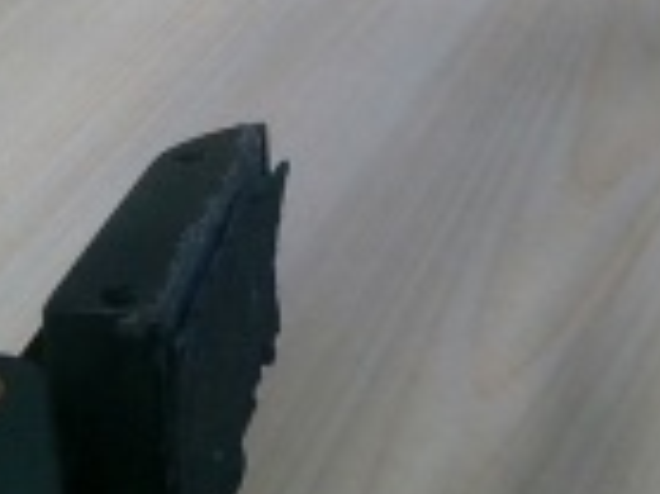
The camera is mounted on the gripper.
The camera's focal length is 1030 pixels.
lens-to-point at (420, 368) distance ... 6.6 in.
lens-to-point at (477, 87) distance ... 7.8 in.
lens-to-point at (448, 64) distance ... 7.9 in.
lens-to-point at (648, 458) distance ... 6.2 in.
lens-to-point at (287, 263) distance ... 7.0 in.
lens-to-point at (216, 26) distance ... 8.2 in.
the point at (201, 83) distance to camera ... 7.9 in.
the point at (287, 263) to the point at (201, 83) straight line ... 1.7 in.
